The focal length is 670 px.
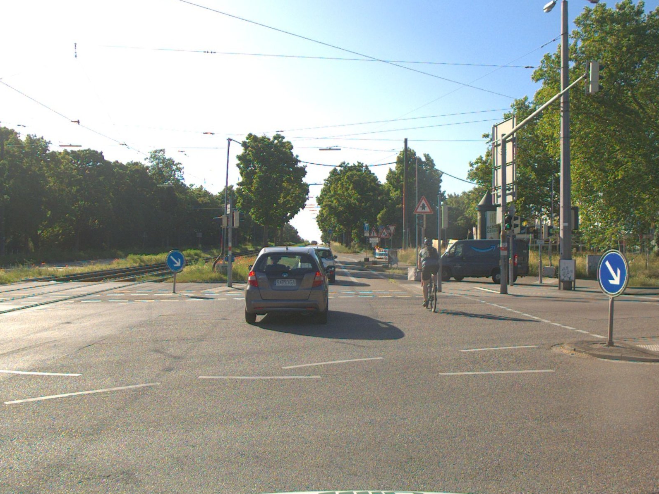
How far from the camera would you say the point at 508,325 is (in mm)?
12902

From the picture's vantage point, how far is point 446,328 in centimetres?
1232

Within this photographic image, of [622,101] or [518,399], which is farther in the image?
[622,101]

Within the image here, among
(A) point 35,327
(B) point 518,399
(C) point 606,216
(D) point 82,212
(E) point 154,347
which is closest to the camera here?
(B) point 518,399

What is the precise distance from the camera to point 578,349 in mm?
9760

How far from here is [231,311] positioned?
15.0 metres

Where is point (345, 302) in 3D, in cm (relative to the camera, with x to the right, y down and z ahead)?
(43, 143, 1794)

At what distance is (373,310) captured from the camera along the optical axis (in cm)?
1541

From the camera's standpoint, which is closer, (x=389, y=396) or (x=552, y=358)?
(x=389, y=396)

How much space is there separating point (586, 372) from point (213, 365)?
4.53 metres

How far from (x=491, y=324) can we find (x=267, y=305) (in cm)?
443

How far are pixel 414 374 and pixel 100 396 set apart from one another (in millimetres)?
3431

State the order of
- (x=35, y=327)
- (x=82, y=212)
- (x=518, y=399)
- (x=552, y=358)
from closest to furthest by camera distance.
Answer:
(x=518, y=399) < (x=552, y=358) < (x=35, y=327) < (x=82, y=212)

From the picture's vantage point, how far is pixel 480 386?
23.4 feet

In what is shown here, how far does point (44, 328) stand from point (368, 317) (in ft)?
20.8

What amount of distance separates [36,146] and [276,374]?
67.7 meters

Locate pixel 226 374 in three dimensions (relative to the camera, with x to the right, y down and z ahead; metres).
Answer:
(-1.19, 1.41, 7.77)

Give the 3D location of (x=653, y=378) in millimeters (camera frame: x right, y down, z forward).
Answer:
(3706, 1439, 7603)

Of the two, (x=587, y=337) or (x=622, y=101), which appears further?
(x=622, y=101)

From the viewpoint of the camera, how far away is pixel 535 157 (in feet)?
214

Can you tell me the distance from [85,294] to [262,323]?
9.08 m

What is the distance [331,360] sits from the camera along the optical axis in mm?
8588

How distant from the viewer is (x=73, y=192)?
231ft
